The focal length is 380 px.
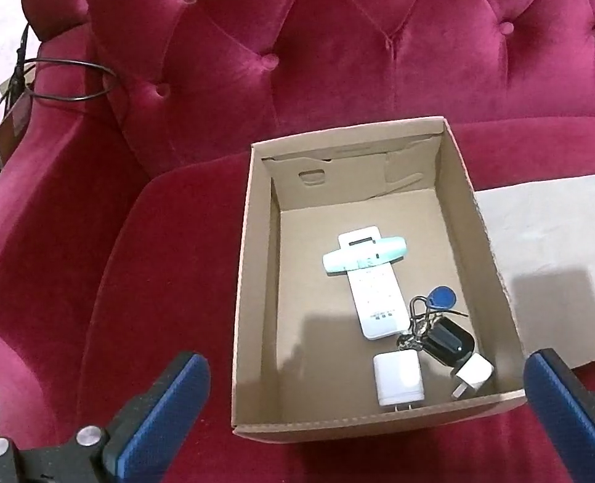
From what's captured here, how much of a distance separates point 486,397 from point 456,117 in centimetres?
45.7

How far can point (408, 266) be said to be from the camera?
40.7 cm

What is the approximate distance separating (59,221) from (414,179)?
1.585 feet

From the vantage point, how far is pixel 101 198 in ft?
1.792

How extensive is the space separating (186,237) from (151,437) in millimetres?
469

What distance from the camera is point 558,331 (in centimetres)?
31.6

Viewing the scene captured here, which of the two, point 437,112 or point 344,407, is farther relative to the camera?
point 437,112

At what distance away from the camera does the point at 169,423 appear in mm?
85

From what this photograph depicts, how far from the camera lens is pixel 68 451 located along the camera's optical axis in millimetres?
63

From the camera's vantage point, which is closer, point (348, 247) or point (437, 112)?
point (348, 247)

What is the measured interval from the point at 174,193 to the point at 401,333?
16.52 inches

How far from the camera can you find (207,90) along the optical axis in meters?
0.547

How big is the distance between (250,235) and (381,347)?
16.9 centimetres

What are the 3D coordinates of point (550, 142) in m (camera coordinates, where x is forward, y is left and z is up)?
(0.463, -0.372, 0.152)

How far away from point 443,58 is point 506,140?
15.5cm

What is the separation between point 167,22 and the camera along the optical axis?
48.0cm

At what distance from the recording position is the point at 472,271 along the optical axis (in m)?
0.343

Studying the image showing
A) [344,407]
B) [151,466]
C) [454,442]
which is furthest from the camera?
[344,407]

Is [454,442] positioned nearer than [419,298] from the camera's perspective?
Yes

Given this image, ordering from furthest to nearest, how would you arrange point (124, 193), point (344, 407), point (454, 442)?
point (124, 193)
point (344, 407)
point (454, 442)

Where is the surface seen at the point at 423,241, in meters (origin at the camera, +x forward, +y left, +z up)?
(0.421, -0.144, 0.000)

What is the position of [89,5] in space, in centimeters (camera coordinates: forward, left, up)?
(45.4, 34.9, 36.7)

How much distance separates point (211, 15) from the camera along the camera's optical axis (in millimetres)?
474
